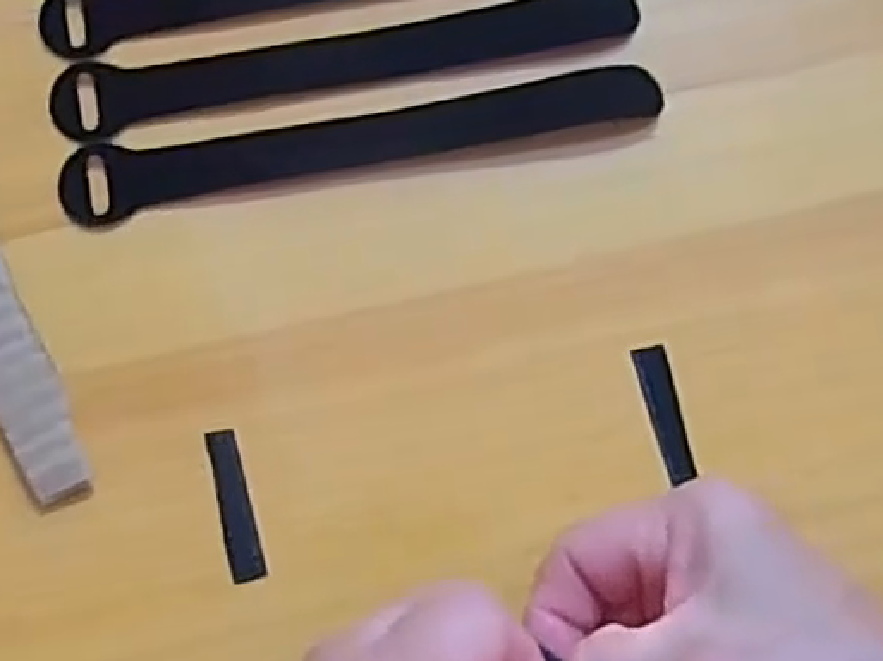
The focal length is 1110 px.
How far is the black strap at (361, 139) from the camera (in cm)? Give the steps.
Endpoints: (57, 192), (662, 98)
Physical span ≈ 20.5 cm
Span in pixels = √((662 - 57)² + (192 - 98)²) = 612 px
Depth = focal length · physical span / span in pixels = 1110 · 20.5 / 612 = 37.2 cm
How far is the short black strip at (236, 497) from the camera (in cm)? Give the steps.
Endpoints: (218, 429), (251, 583)
Physical span ≈ 4.7 cm
Span in pixels = √((251 - 218)² + (583 - 429)²) = 157 px
Depth = focal length · physical span / span in pixels = 1110 · 4.7 / 157 = 33.2 cm
